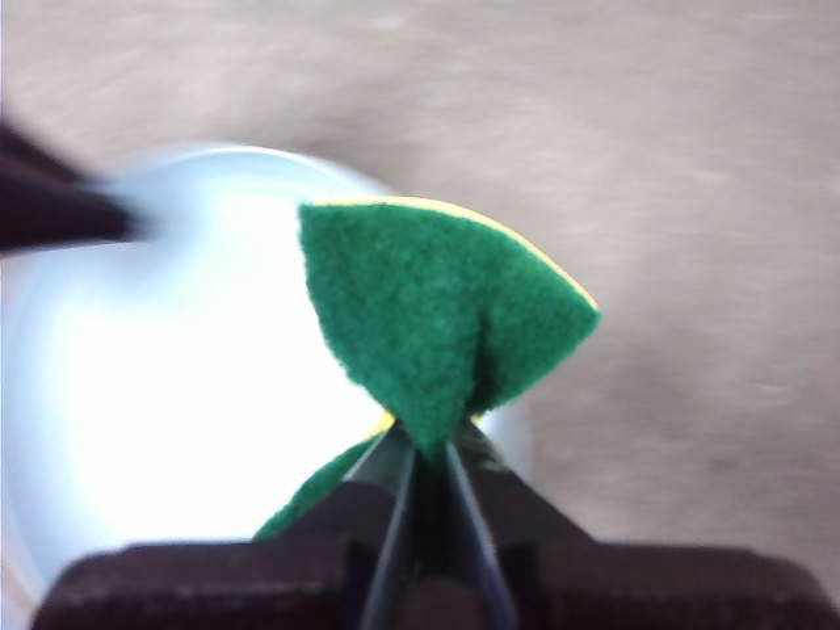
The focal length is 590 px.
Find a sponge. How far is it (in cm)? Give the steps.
Location: (433, 309)
Edge pixels: (339, 205), (522, 391)
Apparent size = √((522 − 339)² + (391 − 205)²) = 261 px
True size ≈ 5.6 cm
Depth = focal length × true size ÷ apparent size = 590 × 5.6 ÷ 261 = 12.7 cm
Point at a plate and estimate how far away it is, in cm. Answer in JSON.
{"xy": [169, 381], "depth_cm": 27.2}
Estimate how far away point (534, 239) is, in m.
0.337
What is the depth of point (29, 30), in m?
0.478
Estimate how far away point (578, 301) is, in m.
0.128
